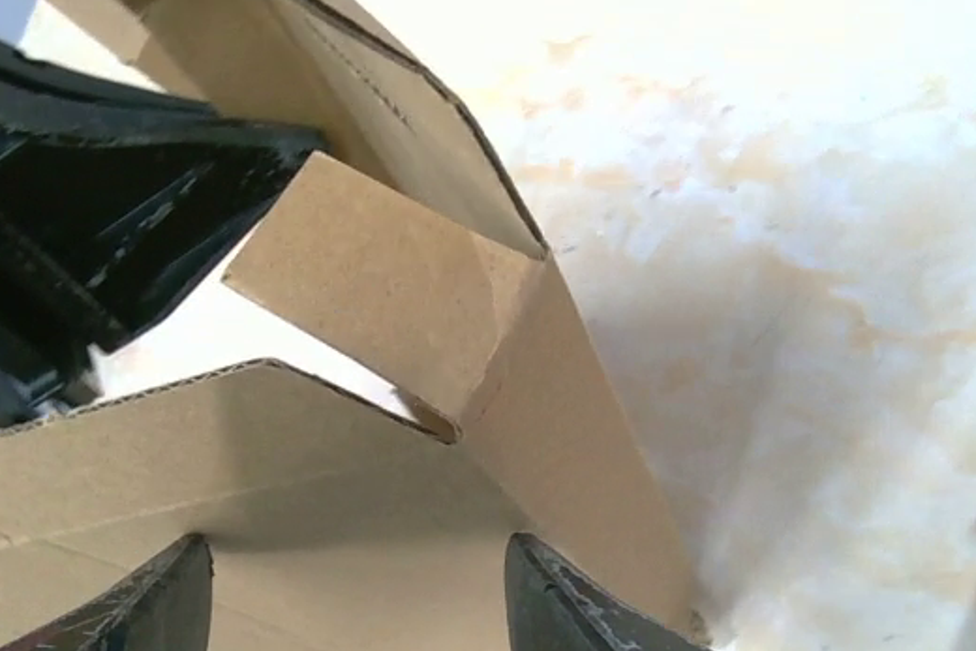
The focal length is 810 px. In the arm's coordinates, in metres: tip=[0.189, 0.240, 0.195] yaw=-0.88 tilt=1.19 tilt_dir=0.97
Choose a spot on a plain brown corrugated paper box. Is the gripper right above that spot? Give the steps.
Plain brown corrugated paper box: pixel (353, 507)
Going straight down, the gripper lands at: (393, 555)
Error right in the picture ≈ 0.002 m
Error up in the picture ≈ 0.007 m
Picture right, in the arm's axes = (cos(yaw), sin(yaw)) = (cos(-0.88), sin(-0.88)) = (0.637, -0.771)
Picture up, in the arm's axes = (-sin(yaw), cos(yaw)) = (0.771, 0.637)
Move = error right * picture right + error up * picture up = 0.002 * (0.637, -0.771) + 0.007 * (0.771, 0.637) = (0.007, 0.003) m
New position = tip + move = (0.189, 0.240) + (0.007, 0.003) = (0.196, 0.243) m
Length of the move = sqrt(0.007^2 + 0.003^2) = 0.008 m
Lined up (within 0.02 m)? 0.008 < 0.02, so yes
